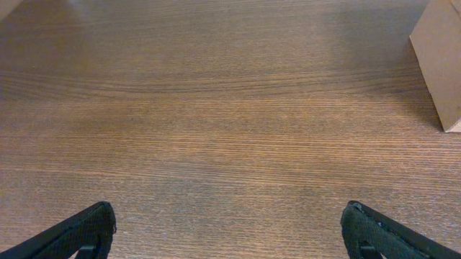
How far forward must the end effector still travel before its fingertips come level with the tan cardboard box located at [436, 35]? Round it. ~17 centimeters
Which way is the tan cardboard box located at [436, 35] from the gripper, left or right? Right
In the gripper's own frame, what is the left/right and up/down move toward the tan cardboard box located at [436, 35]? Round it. Right 19 centimeters; up 6 centimeters
